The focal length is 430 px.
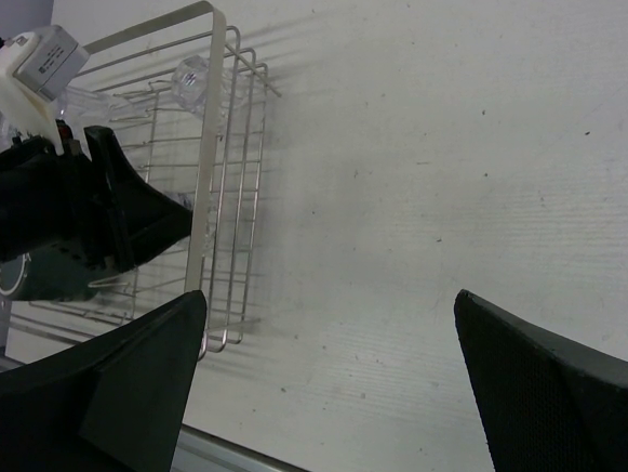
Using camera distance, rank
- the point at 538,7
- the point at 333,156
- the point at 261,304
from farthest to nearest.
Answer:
the point at 261,304 > the point at 333,156 > the point at 538,7

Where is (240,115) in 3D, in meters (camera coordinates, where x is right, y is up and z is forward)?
(-0.080, 0.132, 0.468)

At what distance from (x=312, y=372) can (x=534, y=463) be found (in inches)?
12.12

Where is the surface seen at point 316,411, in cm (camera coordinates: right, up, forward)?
(0.2, -15.6, 37.7)

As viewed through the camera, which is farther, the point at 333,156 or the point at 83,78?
the point at 83,78

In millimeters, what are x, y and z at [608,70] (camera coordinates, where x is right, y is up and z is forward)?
(199, 112, 276)

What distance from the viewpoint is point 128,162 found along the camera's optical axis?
29.8 centimetres

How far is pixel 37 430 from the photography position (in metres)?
0.067

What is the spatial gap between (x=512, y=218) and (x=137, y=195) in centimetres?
27.0

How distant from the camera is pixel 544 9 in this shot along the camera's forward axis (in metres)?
0.303

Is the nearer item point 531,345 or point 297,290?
point 531,345

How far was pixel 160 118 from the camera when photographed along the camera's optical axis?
54.7 centimetres

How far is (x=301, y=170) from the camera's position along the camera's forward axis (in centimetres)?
41.4

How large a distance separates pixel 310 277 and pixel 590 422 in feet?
1.083

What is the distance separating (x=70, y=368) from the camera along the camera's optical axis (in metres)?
0.082

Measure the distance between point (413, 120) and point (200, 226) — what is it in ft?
0.635

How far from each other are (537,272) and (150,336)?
0.268 m

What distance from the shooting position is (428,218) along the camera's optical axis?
33.7 cm

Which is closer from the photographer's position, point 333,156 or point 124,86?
point 333,156

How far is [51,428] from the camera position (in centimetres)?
7.0

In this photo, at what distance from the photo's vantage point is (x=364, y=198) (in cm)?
37.1

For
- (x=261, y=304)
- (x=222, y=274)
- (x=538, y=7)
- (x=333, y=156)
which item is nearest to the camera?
(x=538, y=7)

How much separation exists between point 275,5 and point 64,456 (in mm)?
475
